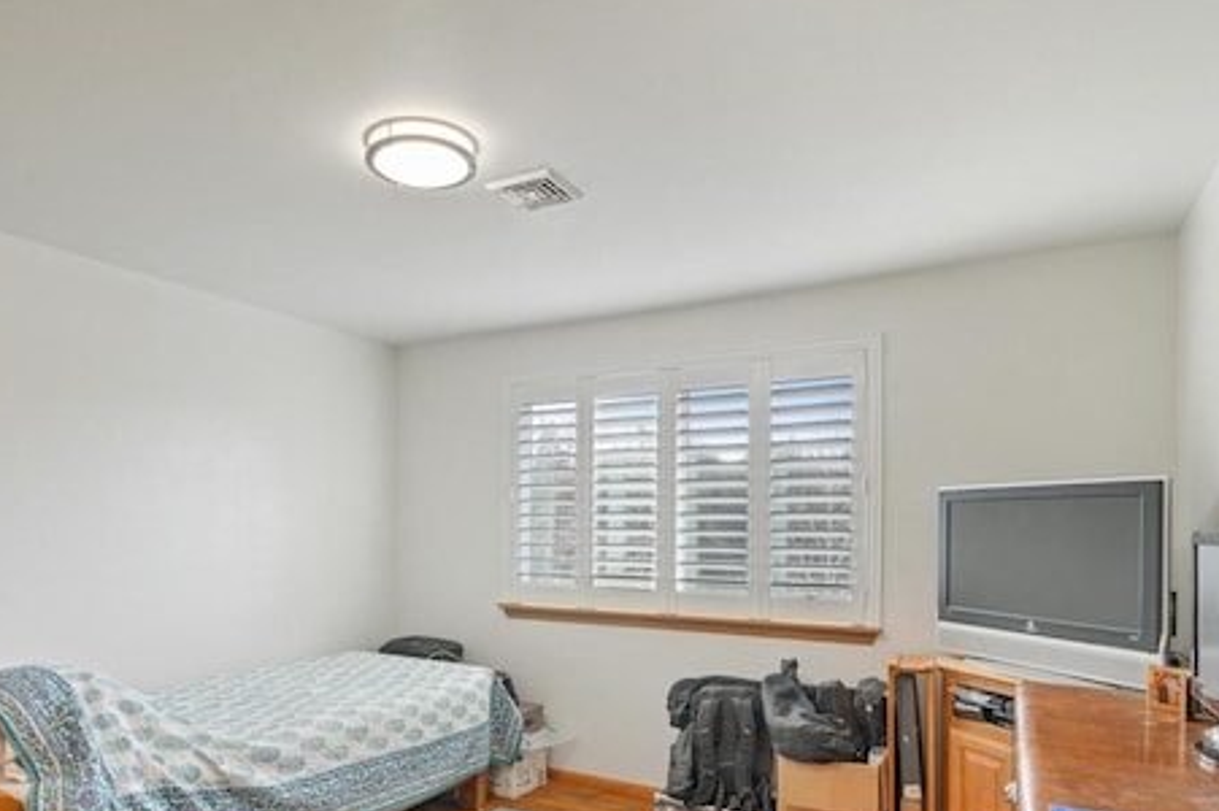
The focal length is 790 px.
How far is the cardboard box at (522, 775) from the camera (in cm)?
403.5
